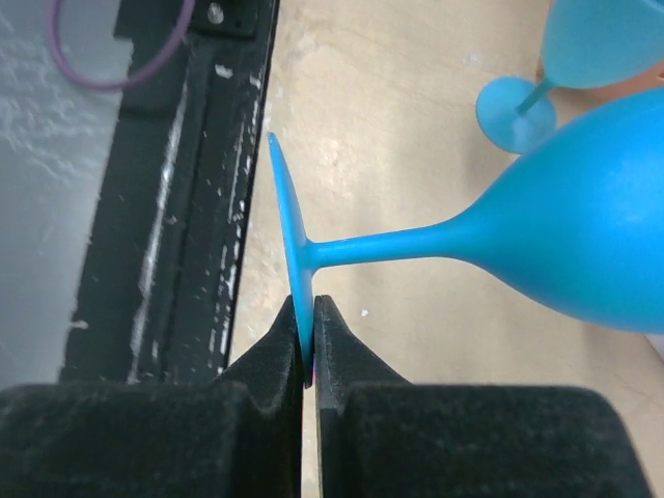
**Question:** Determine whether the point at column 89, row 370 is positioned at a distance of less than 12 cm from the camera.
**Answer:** no

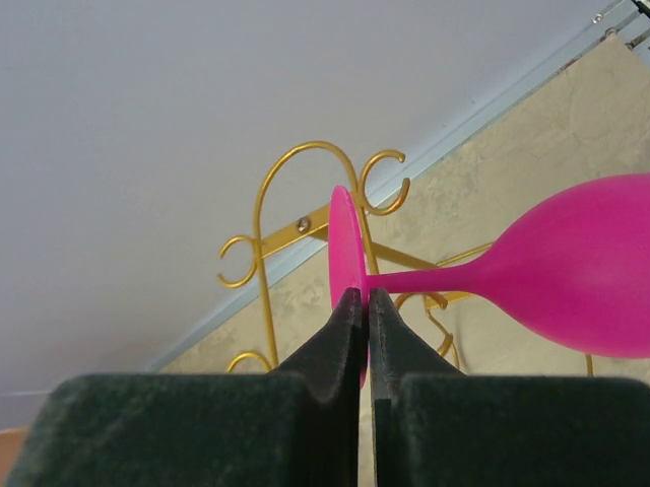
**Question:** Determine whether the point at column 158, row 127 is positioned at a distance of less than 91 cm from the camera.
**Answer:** yes

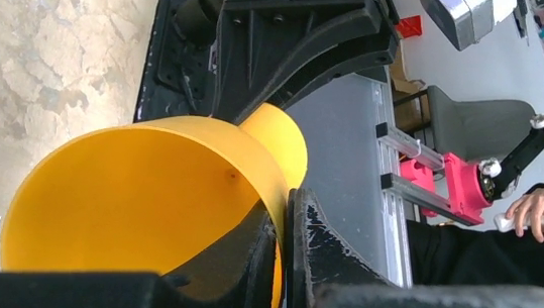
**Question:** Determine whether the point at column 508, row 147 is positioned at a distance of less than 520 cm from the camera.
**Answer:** yes

